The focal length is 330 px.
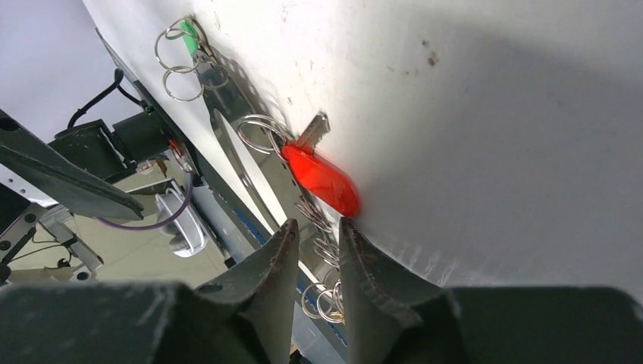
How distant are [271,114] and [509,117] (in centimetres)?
11.1

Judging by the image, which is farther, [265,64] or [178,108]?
[178,108]

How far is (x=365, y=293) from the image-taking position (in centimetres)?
6.9

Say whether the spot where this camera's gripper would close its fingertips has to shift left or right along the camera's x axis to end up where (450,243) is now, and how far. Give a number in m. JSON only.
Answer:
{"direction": "right", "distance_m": 0.039}

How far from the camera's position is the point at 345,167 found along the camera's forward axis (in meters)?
0.123

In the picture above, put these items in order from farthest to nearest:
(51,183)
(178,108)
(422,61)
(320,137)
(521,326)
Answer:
(178,108) → (51,183) → (320,137) → (422,61) → (521,326)

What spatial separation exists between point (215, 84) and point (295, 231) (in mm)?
108

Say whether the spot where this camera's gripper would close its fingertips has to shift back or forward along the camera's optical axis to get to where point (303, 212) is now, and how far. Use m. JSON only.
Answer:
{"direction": "forward", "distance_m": 0.024}

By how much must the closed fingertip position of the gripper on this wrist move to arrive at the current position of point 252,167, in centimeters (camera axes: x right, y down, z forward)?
(-4.6, -3.0, 7.3)

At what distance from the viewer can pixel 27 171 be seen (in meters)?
0.179

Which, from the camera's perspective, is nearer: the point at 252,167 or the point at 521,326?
the point at 521,326

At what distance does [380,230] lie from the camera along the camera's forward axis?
12.6 centimetres

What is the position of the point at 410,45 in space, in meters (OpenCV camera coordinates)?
(0.019, -0.030, 0.071)

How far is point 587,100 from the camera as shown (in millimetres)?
50

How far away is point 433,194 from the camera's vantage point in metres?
0.090

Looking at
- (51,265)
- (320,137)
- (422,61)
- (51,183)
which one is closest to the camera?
(422,61)

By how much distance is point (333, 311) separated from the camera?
22.7 centimetres

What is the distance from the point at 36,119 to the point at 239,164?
0.631m

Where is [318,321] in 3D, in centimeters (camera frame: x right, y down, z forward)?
(-0.3, 14.1, 33.7)

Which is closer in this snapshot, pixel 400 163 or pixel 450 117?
pixel 450 117

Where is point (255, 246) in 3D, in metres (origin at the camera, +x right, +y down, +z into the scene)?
(-0.084, 0.078, 0.411)

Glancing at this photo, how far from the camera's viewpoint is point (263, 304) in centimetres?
6.0

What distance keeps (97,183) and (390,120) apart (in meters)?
0.174

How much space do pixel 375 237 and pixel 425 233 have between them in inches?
1.28

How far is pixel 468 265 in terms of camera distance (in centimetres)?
9.3

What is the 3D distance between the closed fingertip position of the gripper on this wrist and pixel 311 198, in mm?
18

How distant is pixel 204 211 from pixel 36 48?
43.0 centimetres
